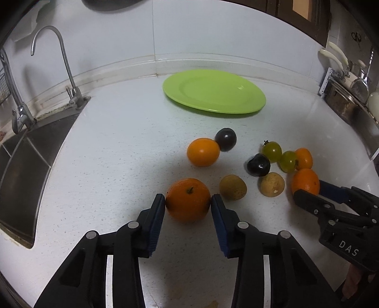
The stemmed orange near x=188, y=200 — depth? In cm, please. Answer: roughly 10.8 cm
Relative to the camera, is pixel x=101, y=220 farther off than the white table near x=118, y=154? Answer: nope
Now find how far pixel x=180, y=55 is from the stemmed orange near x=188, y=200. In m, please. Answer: roughly 0.393 m
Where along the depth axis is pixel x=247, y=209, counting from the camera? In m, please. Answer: roughly 0.136 m
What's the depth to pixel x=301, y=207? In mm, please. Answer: roughly 113 mm
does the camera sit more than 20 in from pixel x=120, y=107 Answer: nope
